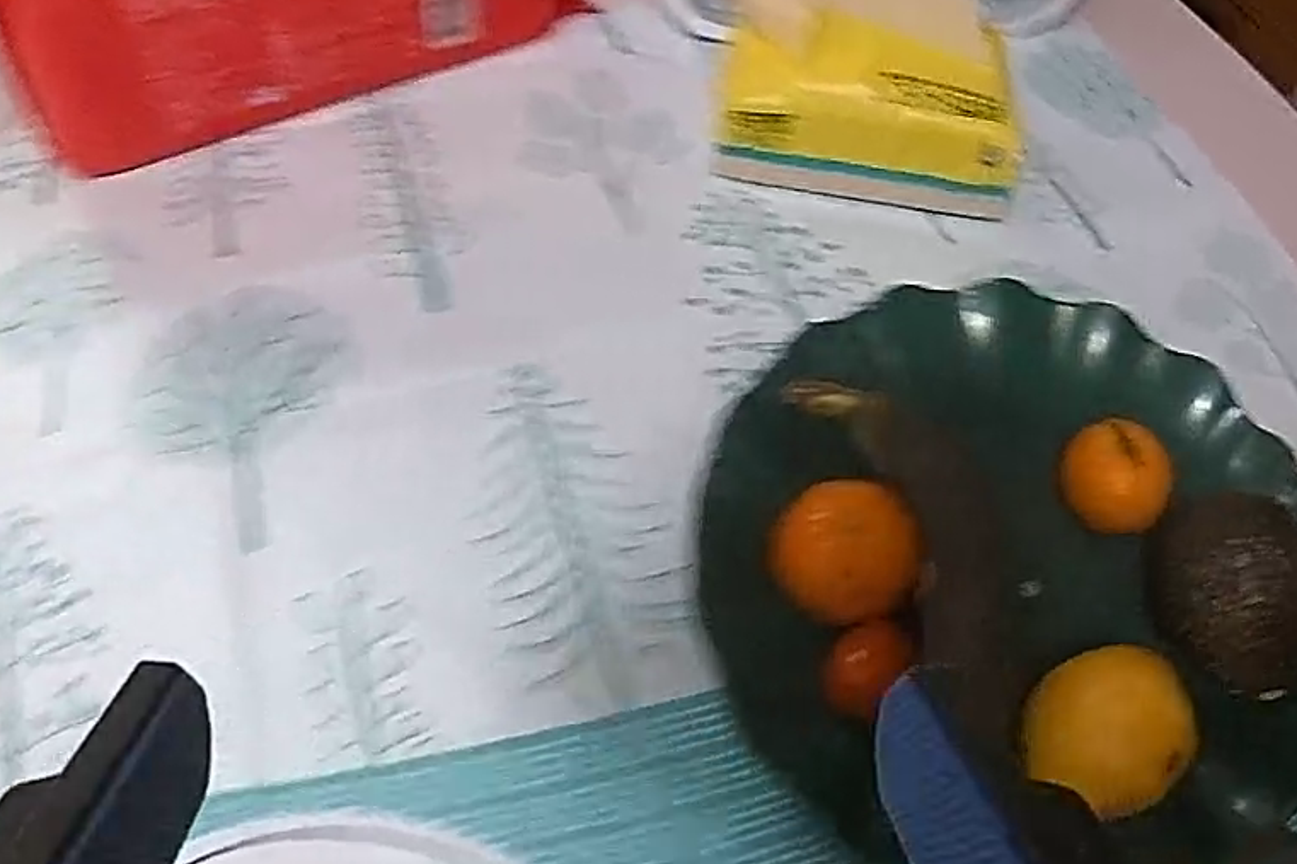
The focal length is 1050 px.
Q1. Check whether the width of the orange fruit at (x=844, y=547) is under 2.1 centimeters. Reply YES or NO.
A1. NO

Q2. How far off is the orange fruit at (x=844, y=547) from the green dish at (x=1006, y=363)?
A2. Estimated: 12.3 centimeters.

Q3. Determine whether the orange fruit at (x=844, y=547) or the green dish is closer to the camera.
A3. It looks like the orange fruit is nearer.

